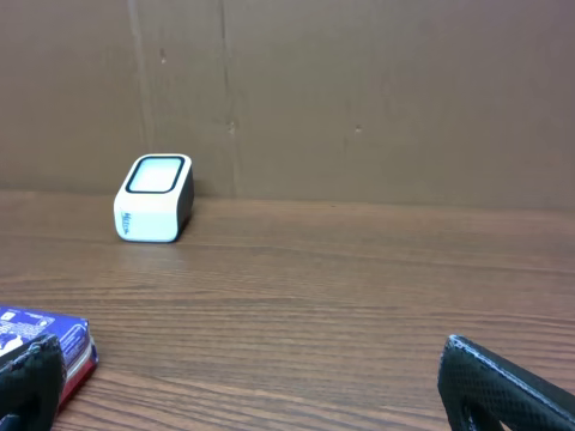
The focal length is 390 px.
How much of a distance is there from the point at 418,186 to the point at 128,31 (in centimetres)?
50.2

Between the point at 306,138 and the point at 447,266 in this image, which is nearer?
the point at 447,266

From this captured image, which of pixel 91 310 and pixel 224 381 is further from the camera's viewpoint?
pixel 91 310

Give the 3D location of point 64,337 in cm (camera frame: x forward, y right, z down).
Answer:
(28.4, -17.3, 9.4)

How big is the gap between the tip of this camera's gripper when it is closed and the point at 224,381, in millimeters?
245

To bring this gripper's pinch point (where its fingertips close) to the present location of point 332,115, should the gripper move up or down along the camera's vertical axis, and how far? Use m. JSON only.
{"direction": "up", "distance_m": 0.183}

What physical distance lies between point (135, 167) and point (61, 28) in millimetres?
264

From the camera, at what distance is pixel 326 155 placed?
0.612 meters

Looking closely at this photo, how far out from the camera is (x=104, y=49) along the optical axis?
1.912 ft

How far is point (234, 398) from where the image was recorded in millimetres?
299

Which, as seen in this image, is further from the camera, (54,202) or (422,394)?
(54,202)

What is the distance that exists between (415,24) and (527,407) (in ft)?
1.808

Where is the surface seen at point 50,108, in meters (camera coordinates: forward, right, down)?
(0.635, -0.411, -0.187)

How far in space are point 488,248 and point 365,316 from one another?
21.9cm

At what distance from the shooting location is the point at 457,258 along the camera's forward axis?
48.8 centimetres

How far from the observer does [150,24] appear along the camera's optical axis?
0.559 m

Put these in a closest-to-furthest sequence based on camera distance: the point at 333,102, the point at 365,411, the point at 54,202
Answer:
the point at 365,411 → the point at 333,102 → the point at 54,202

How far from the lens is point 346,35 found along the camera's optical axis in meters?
0.539

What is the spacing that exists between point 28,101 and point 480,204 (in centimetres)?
76.6

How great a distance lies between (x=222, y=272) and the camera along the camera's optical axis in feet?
1.498

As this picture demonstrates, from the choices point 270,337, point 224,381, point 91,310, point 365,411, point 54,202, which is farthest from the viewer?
point 54,202

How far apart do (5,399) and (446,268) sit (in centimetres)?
46.2

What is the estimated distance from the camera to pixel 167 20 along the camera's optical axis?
55.5 cm

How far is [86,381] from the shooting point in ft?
1.007

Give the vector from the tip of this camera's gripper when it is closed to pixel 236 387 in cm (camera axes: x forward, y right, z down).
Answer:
(21.3, -3.1, 10.3)

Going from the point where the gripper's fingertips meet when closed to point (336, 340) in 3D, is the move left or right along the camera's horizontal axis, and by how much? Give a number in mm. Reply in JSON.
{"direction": "right", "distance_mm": 53}

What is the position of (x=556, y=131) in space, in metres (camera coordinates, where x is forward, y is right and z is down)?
(0.561, 0.362, -0.115)
